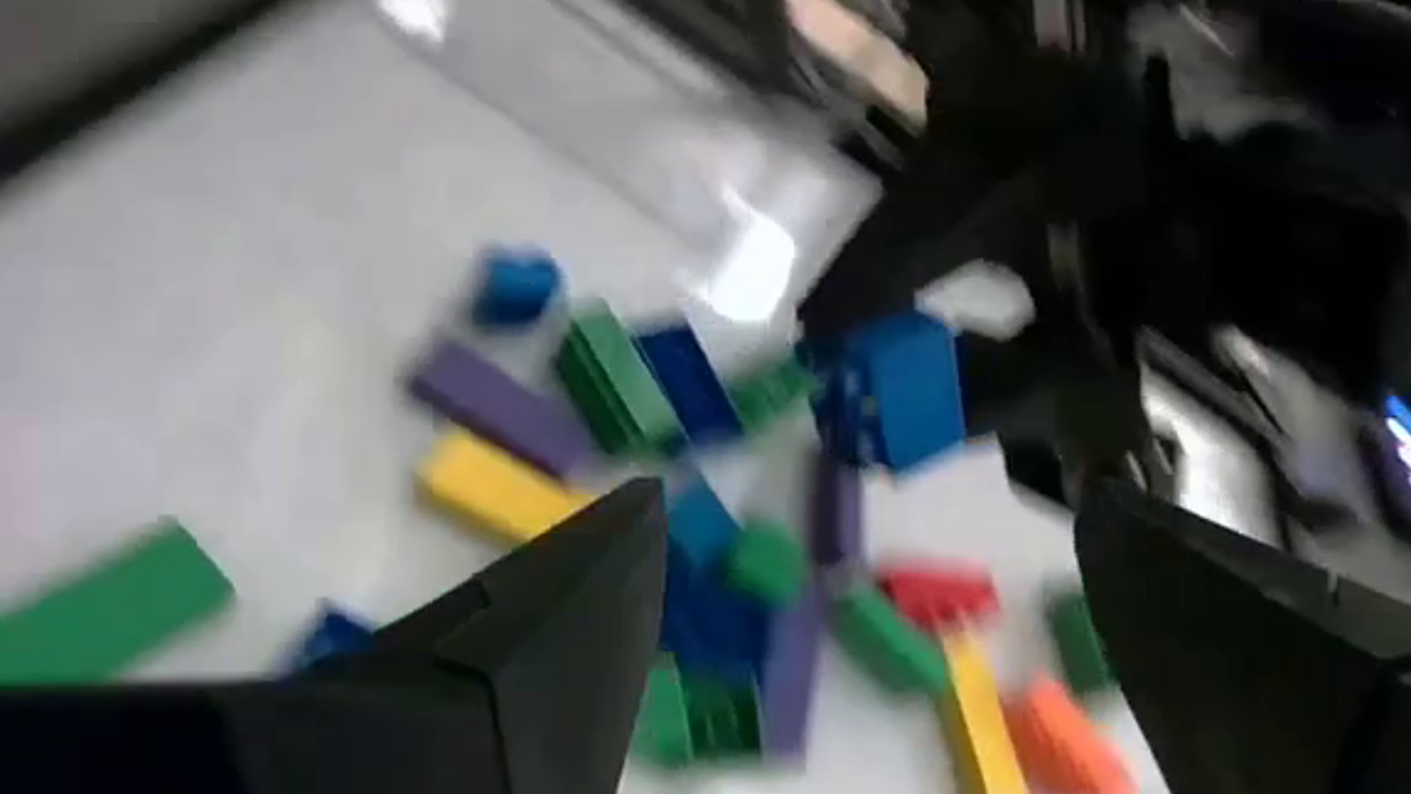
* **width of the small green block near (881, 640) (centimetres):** 3
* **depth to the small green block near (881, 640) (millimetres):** 349
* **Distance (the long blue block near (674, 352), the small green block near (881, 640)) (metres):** 0.16
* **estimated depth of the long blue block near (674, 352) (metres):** 0.37
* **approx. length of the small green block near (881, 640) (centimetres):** 6
